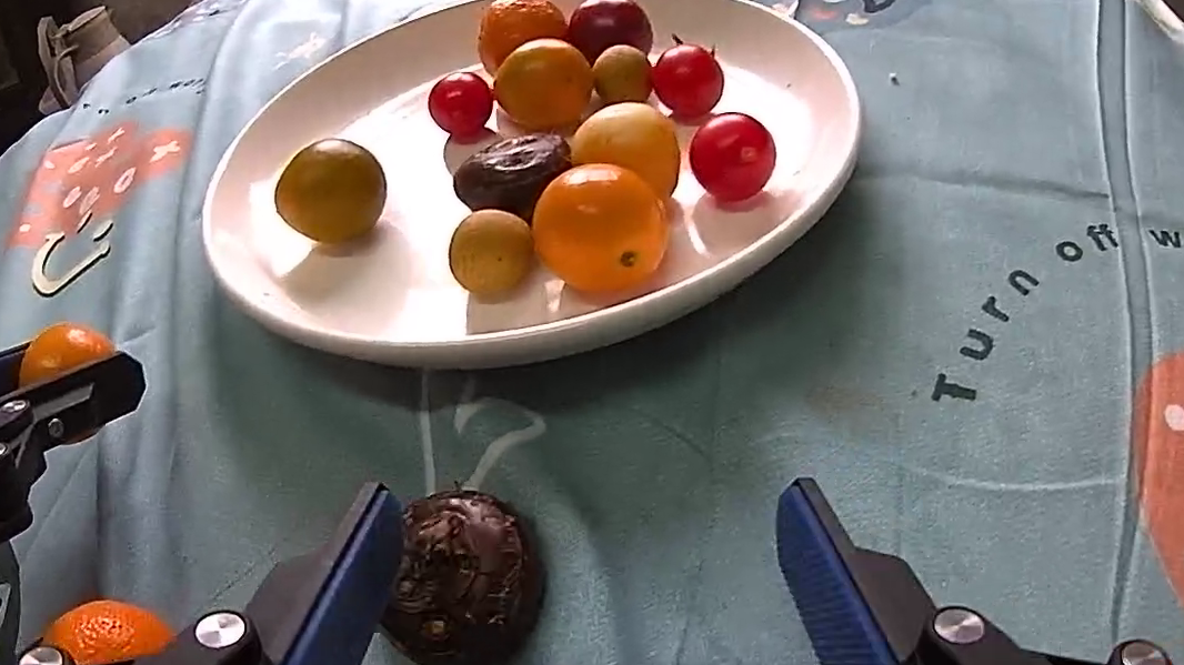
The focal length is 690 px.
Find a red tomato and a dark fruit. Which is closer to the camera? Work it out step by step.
Red tomato: at (729, 152), depth ≈ 21.5 cm
Dark fruit: at (605, 21), depth ≈ 28.8 cm
Compare the depths: 21.5 < 28.8
Closer: red tomato
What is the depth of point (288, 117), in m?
0.289
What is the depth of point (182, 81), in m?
0.425
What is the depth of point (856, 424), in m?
0.163
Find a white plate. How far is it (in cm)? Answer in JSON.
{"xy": [383, 298], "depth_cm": 22.1}
